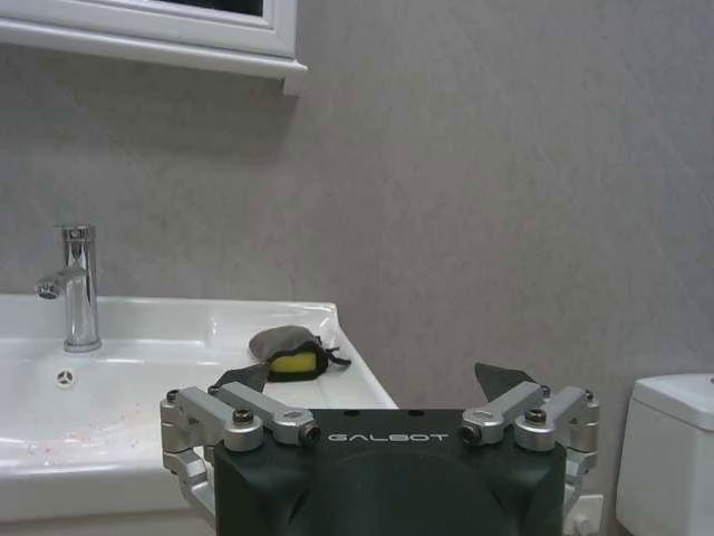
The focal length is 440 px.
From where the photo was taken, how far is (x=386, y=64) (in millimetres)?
780

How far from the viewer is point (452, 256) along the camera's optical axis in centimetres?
84.8

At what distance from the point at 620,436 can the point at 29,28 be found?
1.296 meters

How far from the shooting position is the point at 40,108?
678 mm

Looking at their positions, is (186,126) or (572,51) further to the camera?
(572,51)

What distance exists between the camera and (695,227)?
95.2 centimetres

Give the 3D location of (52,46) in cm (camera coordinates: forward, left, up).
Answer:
(58.4, 40.3, 30.4)

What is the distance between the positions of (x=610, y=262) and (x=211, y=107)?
851 millimetres

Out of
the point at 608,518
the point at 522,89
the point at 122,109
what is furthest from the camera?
the point at 608,518

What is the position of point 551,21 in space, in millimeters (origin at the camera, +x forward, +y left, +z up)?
(835, -388, 483)

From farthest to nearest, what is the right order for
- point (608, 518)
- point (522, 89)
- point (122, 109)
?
point (608, 518), point (522, 89), point (122, 109)

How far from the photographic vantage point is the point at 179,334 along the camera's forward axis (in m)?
0.729

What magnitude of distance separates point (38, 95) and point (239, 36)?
0.338 metres

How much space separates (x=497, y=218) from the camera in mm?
857

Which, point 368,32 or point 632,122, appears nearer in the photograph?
point 368,32

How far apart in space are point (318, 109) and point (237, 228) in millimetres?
253

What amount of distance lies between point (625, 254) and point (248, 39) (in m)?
0.848

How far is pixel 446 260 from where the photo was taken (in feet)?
2.777

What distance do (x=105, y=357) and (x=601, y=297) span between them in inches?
37.31

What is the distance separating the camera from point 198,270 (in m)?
0.755

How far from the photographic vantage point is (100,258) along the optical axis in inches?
28.38

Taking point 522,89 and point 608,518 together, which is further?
point 608,518

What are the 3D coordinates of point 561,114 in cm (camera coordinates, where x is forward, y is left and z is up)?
(86.0, -41.9, 31.2)
